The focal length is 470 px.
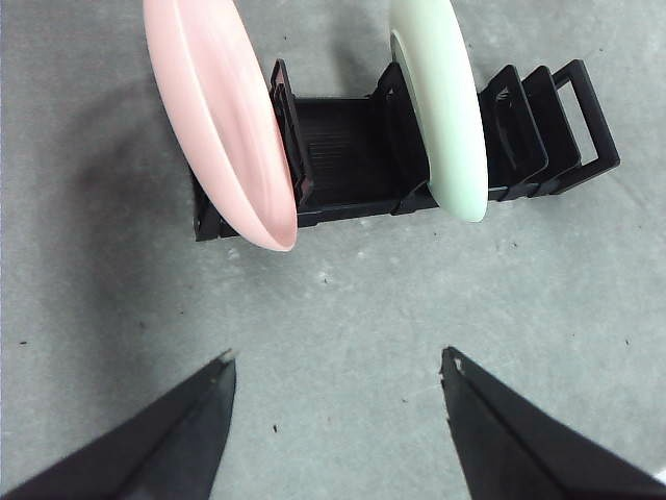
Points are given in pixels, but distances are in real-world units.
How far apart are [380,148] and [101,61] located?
0.810ft

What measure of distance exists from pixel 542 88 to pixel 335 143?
0.216 m

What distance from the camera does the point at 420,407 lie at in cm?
40.1

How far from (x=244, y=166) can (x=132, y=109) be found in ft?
0.364

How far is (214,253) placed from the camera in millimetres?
374

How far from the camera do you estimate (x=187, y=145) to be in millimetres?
229

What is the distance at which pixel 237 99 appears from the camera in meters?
0.365

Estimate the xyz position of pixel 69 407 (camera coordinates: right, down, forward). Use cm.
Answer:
(-17.7, 10.3, 31.0)

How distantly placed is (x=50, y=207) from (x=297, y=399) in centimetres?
22.8

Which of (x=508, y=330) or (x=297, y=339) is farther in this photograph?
(x=508, y=330)

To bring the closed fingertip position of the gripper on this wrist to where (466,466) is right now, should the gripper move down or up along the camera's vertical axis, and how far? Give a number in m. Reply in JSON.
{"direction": "down", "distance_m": 0.018}

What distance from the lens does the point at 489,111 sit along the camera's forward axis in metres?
0.482

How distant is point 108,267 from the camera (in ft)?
1.124

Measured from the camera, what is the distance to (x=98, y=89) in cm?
37.6

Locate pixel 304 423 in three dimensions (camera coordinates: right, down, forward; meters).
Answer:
(-0.028, 0.132, 0.363)

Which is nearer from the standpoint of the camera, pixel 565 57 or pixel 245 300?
pixel 245 300

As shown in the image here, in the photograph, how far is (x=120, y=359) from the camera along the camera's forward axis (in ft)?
1.078

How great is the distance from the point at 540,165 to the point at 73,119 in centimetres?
39.3

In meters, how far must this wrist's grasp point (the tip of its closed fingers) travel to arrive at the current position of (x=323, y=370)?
0.266

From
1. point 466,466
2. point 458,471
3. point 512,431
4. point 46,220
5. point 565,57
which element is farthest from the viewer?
point 565,57

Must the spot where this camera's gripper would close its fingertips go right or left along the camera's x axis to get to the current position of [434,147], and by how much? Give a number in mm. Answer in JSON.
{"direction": "right", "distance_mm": 61}

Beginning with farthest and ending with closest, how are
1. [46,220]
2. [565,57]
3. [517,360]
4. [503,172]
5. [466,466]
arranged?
[565,57]
[503,172]
[517,360]
[46,220]
[466,466]

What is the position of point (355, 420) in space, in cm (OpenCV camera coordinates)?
(1.2, 13.5, 37.8)

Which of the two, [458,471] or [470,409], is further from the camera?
[458,471]

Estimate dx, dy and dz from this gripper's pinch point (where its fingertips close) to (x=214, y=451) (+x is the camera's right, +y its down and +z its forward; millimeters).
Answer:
(-29, 15, -17)

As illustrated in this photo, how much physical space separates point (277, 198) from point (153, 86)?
0.150 metres

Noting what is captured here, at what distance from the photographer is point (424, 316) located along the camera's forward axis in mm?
426
